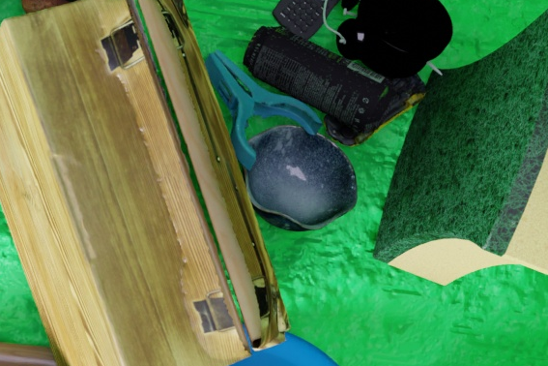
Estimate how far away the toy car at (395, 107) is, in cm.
84.1
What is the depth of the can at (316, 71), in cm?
81.0
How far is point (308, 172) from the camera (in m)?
0.784
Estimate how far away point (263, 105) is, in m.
0.785
